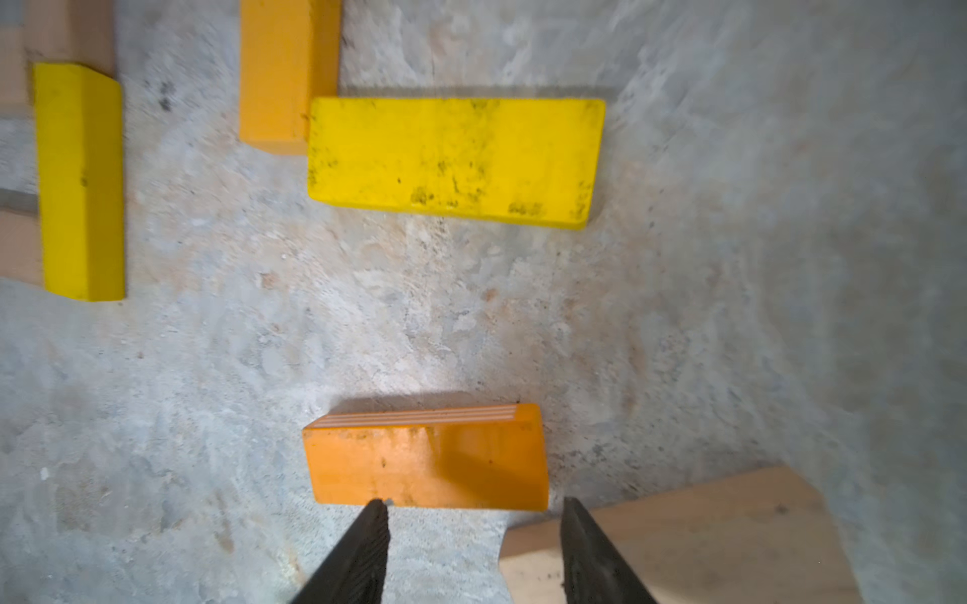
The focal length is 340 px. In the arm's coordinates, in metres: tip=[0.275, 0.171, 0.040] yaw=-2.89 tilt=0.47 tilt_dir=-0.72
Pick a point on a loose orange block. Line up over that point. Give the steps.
Loose orange block: pixel (426, 454)
Where the gripper would land: (483, 485)
Gap right in the picture ≈ -0.020 m
Gap up in the picture ≈ 0.008 m
Picture right, in the arm's axes = (cos(yaw), sin(yaw)) = (cos(-2.89), sin(-2.89)) = (-0.969, -0.249)
Picture up, in the arm's axes = (-sin(yaw), cos(yaw)) = (0.249, -0.969)
Move = gap right * picture right + gap up * picture up = -0.020 * (-0.969, -0.249) + 0.008 * (0.249, -0.969) = (0.021, -0.003) m
New position = tip + move = (0.275, 0.171) + (0.021, -0.003) = (0.296, 0.168) m
Distance to move = sqrt(0.021^2 + (-0.003)^2) = 0.021 m
Lined up before the move (within 0.02 m)? 0.021 >= 0.02, so no
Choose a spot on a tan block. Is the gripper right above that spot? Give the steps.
Tan block: pixel (680, 539)
Where the gripper would land: (483, 485)
Gap right in the picture ≈ 0.059 m
Gap up in the picture ≈ -0.009 m
Picture right, in the arm's axes = (cos(yaw), sin(yaw)) = (cos(-2.89), sin(-2.89)) = (-0.969, -0.249)
Picture up, in the arm's axes = (-sin(yaw), cos(yaw)) = (0.249, -0.969)
Move = gap right * picture right + gap up * picture up = 0.059 * (-0.969, -0.249) + (-0.009) * (0.249, -0.969) = (-0.059, -0.006) m
New position = tip + move = (0.275, 0.171) + (-0.059, -0.006) = (0.216, 0.165) m
Distance to move = sqrt((-0.059)^2 + (-0.006)^2) = 0.059 m
Lined up (within 0.02 m)? 0.059 >= 0.02, so no
